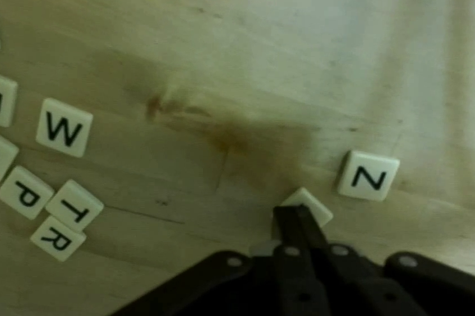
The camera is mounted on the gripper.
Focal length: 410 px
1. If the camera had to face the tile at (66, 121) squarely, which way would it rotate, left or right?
left
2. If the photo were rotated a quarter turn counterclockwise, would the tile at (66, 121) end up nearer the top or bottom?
bottom
